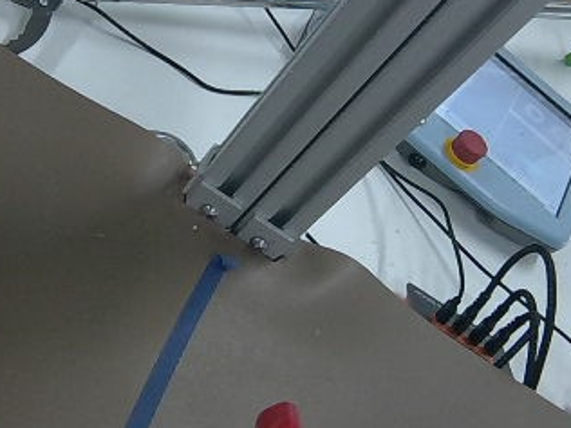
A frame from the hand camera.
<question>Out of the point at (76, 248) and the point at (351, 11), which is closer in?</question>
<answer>the point at (351, 11)</answer>
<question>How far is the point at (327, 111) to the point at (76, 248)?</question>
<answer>0.140 m</answer>
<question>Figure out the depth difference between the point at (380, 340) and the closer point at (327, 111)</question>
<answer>0.095 m</answer>
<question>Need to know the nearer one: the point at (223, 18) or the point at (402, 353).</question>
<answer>the point at (402, 353)</answer>
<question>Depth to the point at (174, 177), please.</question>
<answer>0.461 m</answer>
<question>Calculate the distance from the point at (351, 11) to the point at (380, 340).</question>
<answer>0.205 m</answer>
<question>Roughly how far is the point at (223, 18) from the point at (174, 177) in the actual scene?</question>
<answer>0.310 m</answer>
